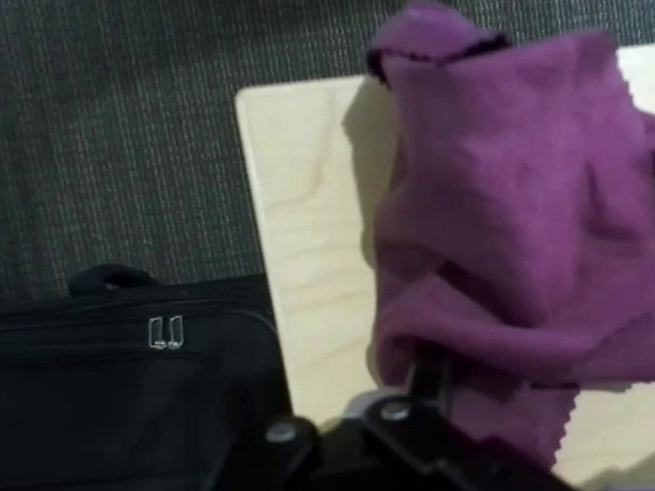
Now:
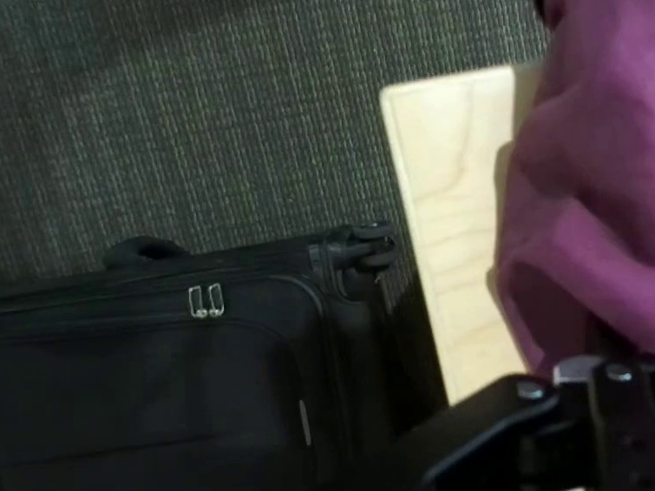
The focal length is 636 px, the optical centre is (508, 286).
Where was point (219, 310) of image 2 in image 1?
[178, 342]
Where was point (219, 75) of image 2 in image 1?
[208, 111]
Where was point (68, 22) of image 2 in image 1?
[63, 53]
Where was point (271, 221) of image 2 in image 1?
[247, 256]
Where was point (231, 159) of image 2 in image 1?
[212, 192]
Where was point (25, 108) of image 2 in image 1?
[13, 132]
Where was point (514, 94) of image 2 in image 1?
[378, 105]
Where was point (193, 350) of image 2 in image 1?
[147, 380]
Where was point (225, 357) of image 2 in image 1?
[180, 390]
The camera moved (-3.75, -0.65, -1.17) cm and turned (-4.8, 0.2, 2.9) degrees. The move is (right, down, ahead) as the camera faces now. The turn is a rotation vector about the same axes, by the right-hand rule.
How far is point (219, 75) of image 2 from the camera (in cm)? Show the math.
Match in image 1: (208, 111)
Lens distortion: small
With the camera's turn undone = (208, 111) rotated by (4.8, -0.2, -2.9) degrees = (187, 68)
Disparity in x = 187 − 219 = -32 px
Pixels from centre = 187 − 508 = -321 px
Depth = (focal length × move right − pixels from centre × move ahead) / disparity = (636 × (-3.75) − (-321) × (-1.17)) / (-32) = (-2385 − 375.57) / (-32) = -2760.57 / (-32) = 86.3 cm
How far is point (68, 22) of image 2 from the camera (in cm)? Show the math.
Match in image 1: (63, 53)
Lens distortion: small
With the camera's turn undone = (63, 53) rotated by (4.8, -0.2, -2.9) degrees = (32, 14)
Disparity in x = 32 − 68 = -36 px
Pixels from centre = 32 − 508 = -476 px
Depth = (focal length × move right − pixels from centre × move ahead) / disparity = (636 × (-3.75) − (-476) × (-1.17)) / (-36) = (-2385 − 556.92) / (-36) = -2941.92 / (-36) = 81.7 cm
